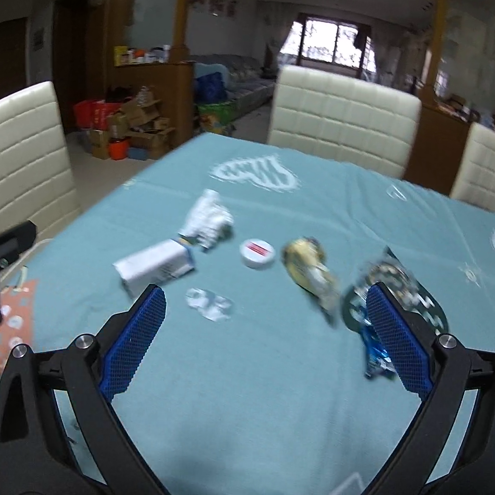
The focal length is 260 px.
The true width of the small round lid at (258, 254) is 1.6in.
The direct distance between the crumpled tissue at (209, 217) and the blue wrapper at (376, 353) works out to 9.6in.
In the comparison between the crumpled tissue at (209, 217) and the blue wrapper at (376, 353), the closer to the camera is the blue wrapper.
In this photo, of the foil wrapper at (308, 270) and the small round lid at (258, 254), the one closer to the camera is the foil wrapper.
